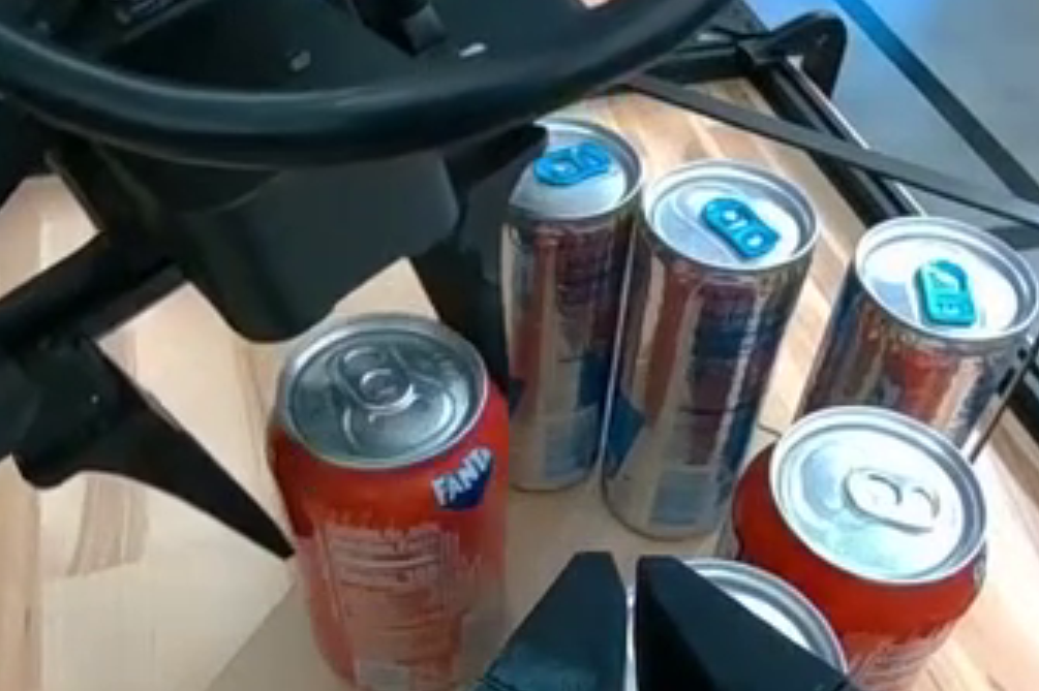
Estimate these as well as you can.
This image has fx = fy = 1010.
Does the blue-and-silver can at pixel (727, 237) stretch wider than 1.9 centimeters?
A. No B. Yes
B
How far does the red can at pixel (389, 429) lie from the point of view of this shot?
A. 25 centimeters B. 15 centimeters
A
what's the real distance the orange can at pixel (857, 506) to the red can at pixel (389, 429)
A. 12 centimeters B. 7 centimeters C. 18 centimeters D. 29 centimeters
A
